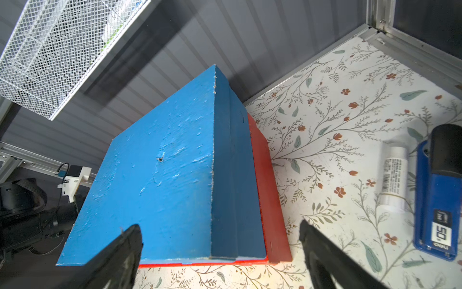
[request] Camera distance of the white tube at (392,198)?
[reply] 9.1 inches.
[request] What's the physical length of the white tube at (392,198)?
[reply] 3.7 inches.
